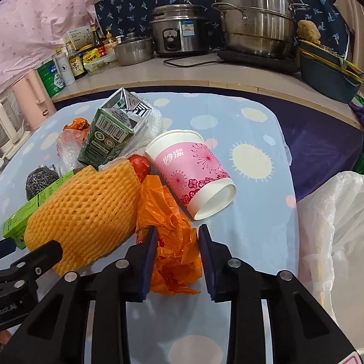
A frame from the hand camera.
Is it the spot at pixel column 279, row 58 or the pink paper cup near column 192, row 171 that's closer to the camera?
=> the pink paper cup near column 192, row 171
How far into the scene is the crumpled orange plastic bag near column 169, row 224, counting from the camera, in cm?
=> about 11.7 centimeters
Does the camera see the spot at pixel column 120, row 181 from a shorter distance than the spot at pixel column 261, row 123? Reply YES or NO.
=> YES
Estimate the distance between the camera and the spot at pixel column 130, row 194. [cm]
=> about 14.7 centimeters
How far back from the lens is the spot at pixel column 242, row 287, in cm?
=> about 5.9 centimeters
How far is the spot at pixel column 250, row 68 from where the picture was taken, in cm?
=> about 42.8 centimeters
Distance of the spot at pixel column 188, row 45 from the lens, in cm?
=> about 53.6 centimeters
